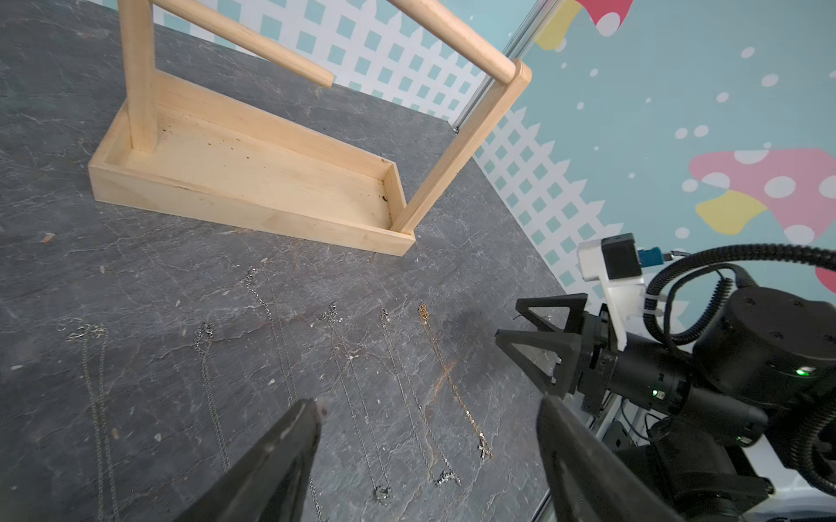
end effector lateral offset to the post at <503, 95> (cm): right by 7.4
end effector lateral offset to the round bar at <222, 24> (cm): left by 15.2
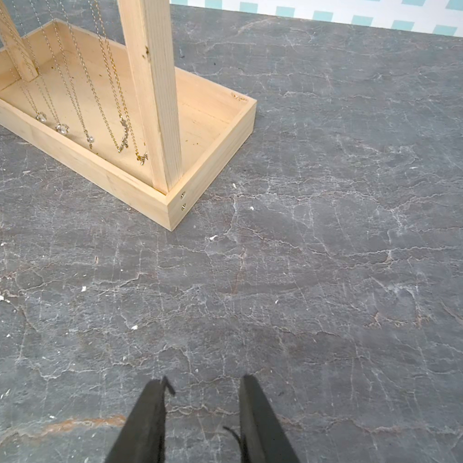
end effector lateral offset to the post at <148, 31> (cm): left by 3.0
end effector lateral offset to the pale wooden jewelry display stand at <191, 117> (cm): left by 1.5
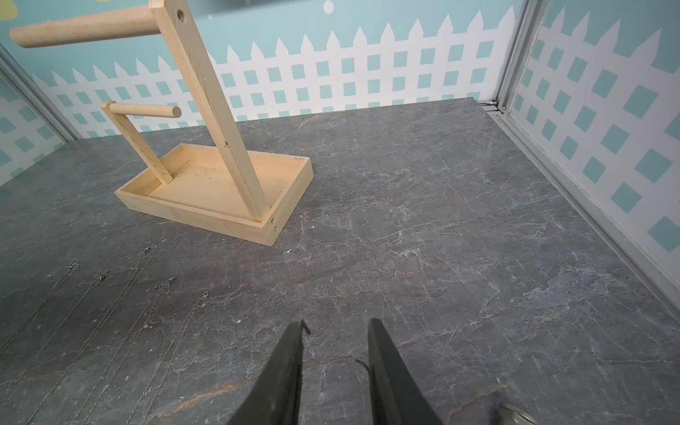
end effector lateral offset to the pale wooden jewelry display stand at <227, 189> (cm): left by 19.7
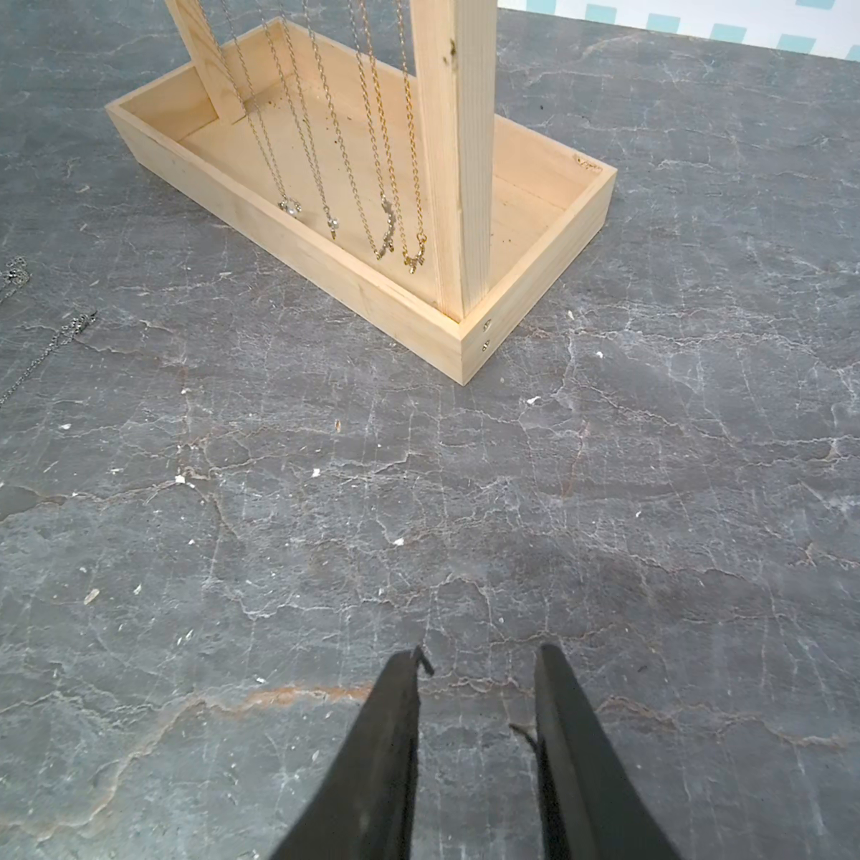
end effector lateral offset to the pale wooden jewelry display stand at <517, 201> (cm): right by 2.6
